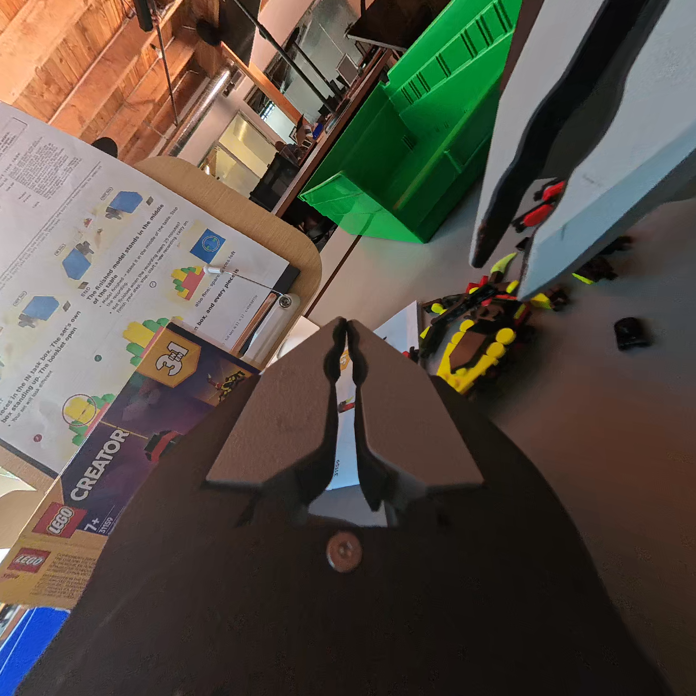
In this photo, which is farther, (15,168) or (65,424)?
(15,168)

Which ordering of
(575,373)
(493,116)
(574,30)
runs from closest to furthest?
(574,30) → (575,373) → (493,116)

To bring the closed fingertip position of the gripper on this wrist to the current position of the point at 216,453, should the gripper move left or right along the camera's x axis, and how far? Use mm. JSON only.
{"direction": "left", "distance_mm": 32}

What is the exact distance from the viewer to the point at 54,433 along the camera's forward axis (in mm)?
271

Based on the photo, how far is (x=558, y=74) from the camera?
0.096 metres

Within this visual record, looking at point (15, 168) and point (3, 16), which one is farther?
point (3, 16)

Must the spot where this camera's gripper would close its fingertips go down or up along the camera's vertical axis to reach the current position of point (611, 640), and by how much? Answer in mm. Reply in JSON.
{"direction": "down", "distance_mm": 59}

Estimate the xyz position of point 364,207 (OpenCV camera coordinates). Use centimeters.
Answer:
(1.6, -13.9, 28.8)

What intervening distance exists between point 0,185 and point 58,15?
4672 mm

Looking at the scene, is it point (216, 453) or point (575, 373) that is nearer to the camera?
point (216, 453)

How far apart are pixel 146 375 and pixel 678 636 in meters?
0.254

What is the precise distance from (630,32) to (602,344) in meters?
0.103

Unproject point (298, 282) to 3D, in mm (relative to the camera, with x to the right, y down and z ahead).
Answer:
(-52, -68, 304)

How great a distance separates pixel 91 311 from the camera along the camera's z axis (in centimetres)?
28.7

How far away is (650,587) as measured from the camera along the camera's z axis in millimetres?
81

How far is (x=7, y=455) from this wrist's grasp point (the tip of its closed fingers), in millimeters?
349

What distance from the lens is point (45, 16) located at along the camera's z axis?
2820 mm

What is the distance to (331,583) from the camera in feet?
0.152

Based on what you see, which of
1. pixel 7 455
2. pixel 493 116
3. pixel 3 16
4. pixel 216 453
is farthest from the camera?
pixel 3 16

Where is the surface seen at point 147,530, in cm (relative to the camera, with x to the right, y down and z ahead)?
(-3.9, 3.5, 5.6)

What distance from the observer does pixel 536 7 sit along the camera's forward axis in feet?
0.333

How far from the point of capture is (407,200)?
24.3 centimetres

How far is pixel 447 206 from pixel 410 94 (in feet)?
0.890

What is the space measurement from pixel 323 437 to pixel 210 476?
0.027 meters

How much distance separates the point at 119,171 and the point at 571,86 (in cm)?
39.2

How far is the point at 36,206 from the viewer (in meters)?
0.310

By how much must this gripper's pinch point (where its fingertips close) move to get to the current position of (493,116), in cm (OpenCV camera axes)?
(11.8, -17.3, 8.4)
